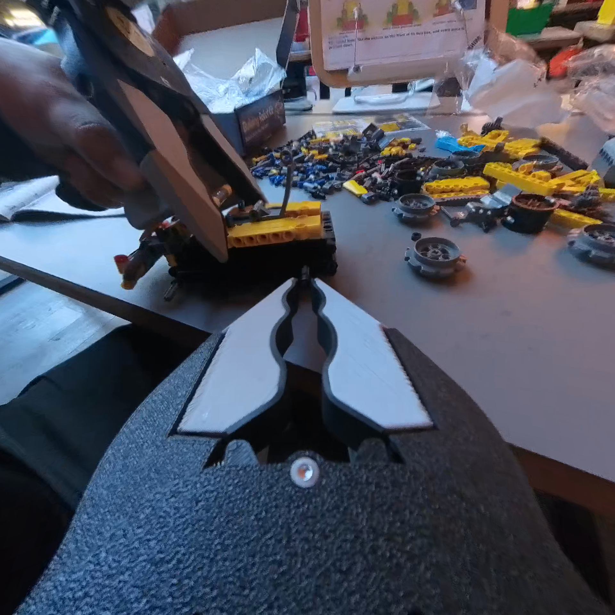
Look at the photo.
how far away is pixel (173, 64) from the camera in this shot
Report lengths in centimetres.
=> I'd estimate 18.2cm.
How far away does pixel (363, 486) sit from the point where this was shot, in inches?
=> The depth is 2.0in.
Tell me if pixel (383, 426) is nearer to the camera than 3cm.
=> No
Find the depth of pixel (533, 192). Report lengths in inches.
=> That's 9.3in.
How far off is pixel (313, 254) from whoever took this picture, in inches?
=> The camera is 6.9in from pixel (313, 254).
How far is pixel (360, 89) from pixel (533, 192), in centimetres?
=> 54.9cm
